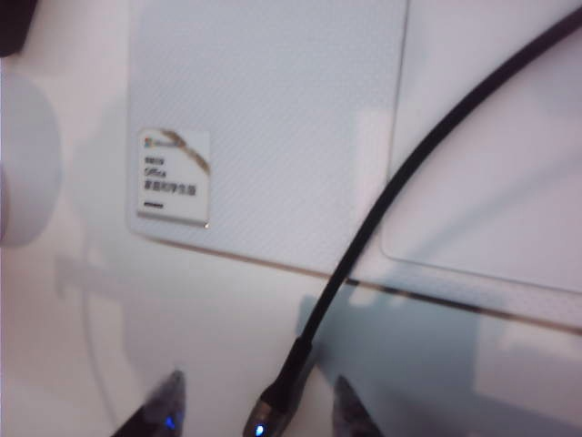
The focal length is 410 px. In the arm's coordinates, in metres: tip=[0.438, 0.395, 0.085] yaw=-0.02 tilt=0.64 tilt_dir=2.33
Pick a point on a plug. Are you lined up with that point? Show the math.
Plug: pixel (274, 411)
Going straight down, the gripper lands at: (317, 332)
Gap right in the picture ≈ -0.012 m
Gap up in the picture ≈ -0.026 m
Picture right, in the arm's axes = (cos(yaw), sin(yaw)) = (cos(-0.02), sin(-0.02)) = (1.000, -0.020)
Picture up, in the arm's axes = (-sin(yaw), cos(yaw)) = (0.020, 1.000)
Move = gap right · picture right + gap up · picture up = -0.012 · (1.000, -0.020) + (-0.026) · (0.020, 1.000) = (-0.013, -0.026) m
New position = tip + move = (0.438, 0.395) + (-0.013, -0.026) = (0.425, 0.369) m
Length of the move = √((-0.013)² + (-0.026)²) = 0.029 m
Lined up (within 0.02 m)? 0.029 ≥ 0.02, so no
